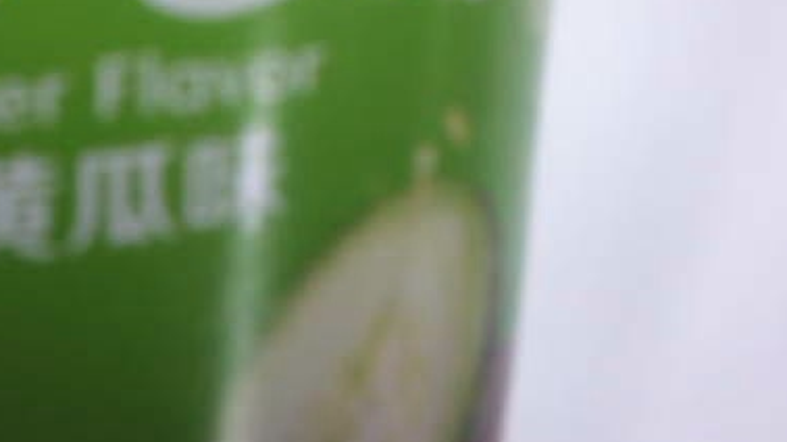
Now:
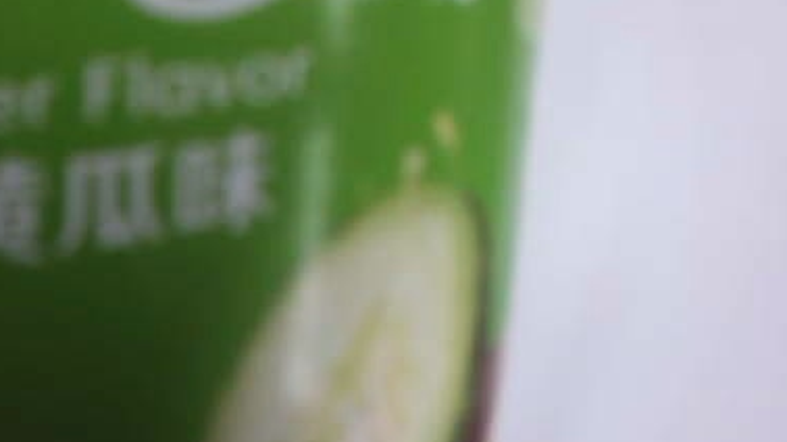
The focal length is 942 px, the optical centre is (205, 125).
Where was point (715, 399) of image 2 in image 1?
out of view
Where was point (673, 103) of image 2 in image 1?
out of view
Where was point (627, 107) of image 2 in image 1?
out of view
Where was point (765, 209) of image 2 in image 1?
out of view
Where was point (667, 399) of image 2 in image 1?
out of view
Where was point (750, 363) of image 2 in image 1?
out of view
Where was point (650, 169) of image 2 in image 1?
out of view
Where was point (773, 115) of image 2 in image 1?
out of view
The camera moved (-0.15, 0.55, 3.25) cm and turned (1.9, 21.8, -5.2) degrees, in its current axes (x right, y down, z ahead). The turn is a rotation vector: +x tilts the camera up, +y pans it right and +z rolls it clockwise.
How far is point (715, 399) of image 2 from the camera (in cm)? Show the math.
In image 1: out of view, so can't triangulate
Estimated depth ≈ 15.7 cm
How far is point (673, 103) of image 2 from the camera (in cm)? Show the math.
In image 1: out of view, so can't triangulate
Estimated depth ≈ 15.0 cm
